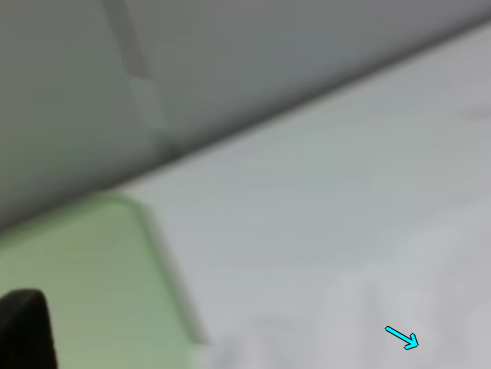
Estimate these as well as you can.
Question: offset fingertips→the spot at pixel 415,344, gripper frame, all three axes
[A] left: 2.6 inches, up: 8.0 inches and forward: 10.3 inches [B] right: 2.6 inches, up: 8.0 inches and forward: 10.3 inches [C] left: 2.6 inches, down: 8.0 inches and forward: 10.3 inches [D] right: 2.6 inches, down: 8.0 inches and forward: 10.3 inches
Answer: D

